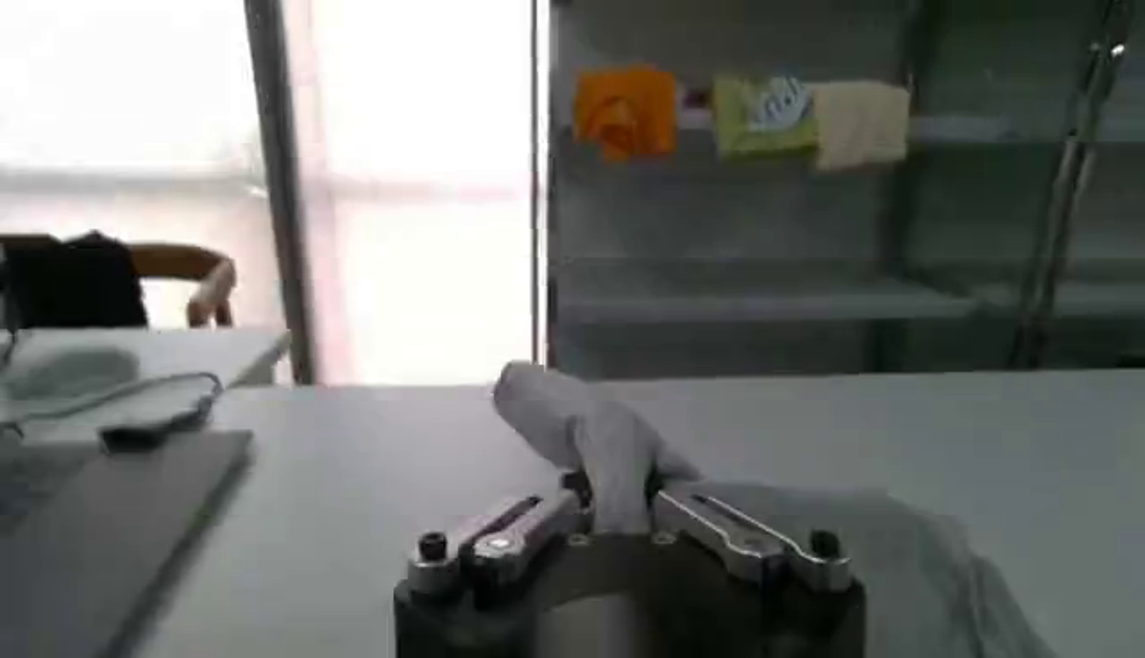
Query: How broad is the cloth at column 627, row 97?
Result: Approx. 180 millimeters.
Query: How far away does the cloth at column 627, row 97 sit from the point where this was shot?
Result: Approx. 1032 millimeters.
